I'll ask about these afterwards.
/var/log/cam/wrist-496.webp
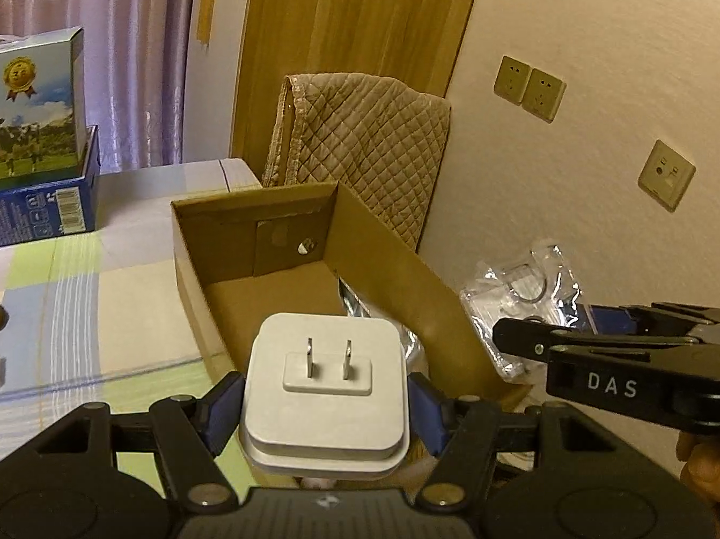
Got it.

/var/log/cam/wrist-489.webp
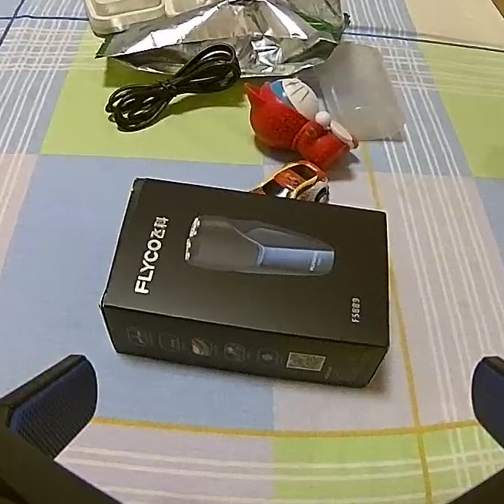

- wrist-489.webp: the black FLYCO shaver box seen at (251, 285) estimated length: 0.126 m
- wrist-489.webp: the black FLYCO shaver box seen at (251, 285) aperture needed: 0.088 m
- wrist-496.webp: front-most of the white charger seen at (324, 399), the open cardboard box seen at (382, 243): the white charger
